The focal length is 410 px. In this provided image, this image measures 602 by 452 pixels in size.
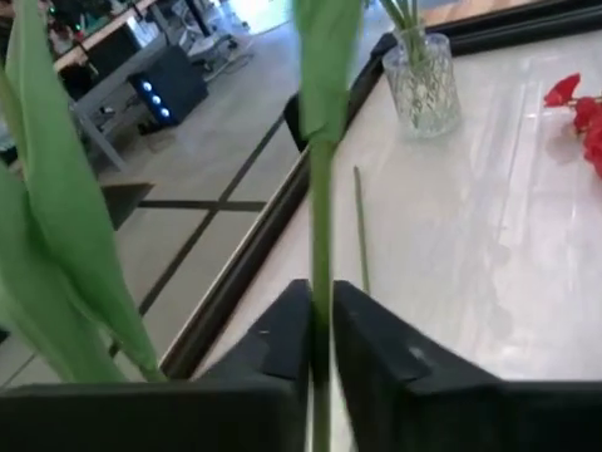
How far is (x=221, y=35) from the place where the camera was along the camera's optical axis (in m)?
4.204

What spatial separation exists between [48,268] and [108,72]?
11.516 ft

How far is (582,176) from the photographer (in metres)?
0.320

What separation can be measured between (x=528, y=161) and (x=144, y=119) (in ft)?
11.998

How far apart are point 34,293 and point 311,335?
0.216 ft

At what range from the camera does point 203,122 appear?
3.181 m

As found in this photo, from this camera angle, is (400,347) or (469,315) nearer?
(400,347)

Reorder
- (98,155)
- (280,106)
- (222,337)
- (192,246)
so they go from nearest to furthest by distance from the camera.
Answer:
(222,337) → (192,246) → (280,106) → (98,155)

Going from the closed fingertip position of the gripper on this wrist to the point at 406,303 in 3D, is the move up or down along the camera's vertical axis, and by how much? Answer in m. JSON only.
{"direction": "down", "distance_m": 0.037}

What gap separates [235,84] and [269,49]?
624 millimetres

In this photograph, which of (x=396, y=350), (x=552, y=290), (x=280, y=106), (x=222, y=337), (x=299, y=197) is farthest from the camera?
(x=280, y=106)

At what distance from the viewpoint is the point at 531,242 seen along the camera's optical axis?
297mm

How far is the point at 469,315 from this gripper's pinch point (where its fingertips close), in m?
0.202

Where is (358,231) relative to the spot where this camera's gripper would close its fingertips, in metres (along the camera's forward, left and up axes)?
(0.266, -0.047, 0.015)

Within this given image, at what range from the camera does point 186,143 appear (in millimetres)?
3029

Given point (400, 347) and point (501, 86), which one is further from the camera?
point (501, 86)

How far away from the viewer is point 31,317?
9.1 centimetres

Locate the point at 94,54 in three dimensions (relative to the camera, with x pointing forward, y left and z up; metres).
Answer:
(2.987, 1.560, 1.294)

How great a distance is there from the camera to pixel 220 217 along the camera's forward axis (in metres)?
2.110

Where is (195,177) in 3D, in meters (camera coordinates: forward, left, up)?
(2.550, 0.675, 0.306)

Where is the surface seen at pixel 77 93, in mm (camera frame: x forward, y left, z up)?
(2948, 1675, 989)

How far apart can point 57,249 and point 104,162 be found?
12.229 feet

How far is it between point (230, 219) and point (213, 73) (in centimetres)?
237.0

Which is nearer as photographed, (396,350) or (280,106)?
(396,350)

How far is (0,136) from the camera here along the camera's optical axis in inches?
177.42

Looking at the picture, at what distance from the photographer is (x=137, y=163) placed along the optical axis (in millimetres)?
3132

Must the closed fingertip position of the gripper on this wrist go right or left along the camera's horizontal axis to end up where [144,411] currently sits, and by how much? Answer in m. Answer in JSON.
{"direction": "left", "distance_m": 0.019}
